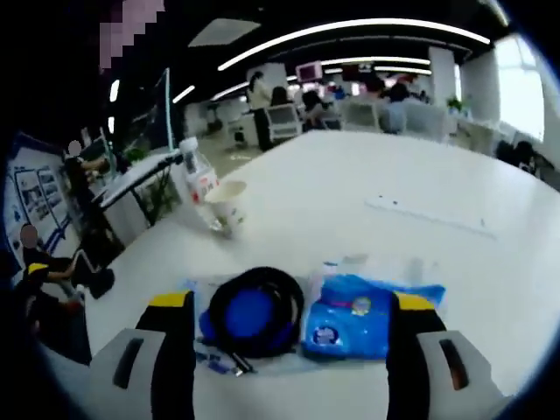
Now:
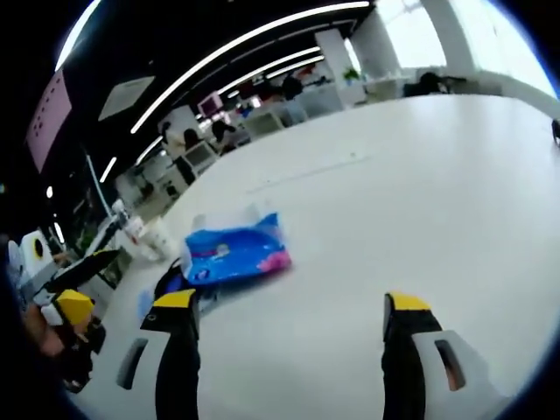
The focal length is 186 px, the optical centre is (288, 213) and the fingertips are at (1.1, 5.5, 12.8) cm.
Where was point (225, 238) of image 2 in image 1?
[372, 292]
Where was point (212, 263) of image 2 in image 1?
[341, 321]
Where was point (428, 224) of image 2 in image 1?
out of view
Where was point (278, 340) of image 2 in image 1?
out of view
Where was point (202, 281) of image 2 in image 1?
[325, 348]
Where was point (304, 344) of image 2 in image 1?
out of view
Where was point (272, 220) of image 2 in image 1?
[436, 292]
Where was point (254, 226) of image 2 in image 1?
[411, 289]
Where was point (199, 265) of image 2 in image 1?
[322, 316]
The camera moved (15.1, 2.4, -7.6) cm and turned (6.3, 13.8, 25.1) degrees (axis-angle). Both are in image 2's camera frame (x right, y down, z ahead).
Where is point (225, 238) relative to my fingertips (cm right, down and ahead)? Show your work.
In image 1: (372, 292)
Lens distortion: too large to triangulate
Depth by eye: about 23.0 cm
Right of the camera: about -8.2 cm
Down from the camera: about 3.2 cm
From the fingertips = (right, down, depth) - fingertips = (-8.2, 3.2, 23.0) - (1.1, 5.5, 12.8) = (-9.3, -2.3, 10.2) cm
Would closing now pinch that exact spot? no
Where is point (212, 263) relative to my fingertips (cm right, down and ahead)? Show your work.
In image 1: (341, 321)
Lens distortion: too large to triangulate
Depth by eye: about 21.2 cm
Right of the camera: about -9.6 cm
Down from the camera: about 6.2 cm
From the fingertips = (right, down, depth) - fingertips = (-9.6, 6.2, 21.2) - (1.1, 5.5, 12.8) = (-10.7, 0.7, 8.4) cm
Would closing now pinch that exact spot? no
